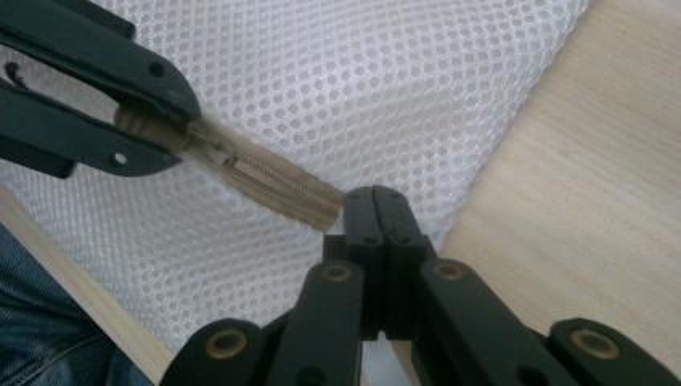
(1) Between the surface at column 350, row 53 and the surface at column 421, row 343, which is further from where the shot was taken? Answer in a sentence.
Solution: In this photo, of the surface at column 421, row 343 and the surface at column 350, row 53, the more distant one is the surface at column 350, row 53.
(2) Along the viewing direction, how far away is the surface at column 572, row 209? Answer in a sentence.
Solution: Looking through the camera, the surface at column 572, row 209 is about 10.2 cm away.
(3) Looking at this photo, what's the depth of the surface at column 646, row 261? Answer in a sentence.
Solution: The distance from the camera to the surface at column 646, row 261 is 9.7 cm.
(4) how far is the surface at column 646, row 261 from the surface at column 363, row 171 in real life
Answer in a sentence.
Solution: The estimated distance from the surface at column 646, row 261 to the surface at column 363, row 171 is 8.3 cm.
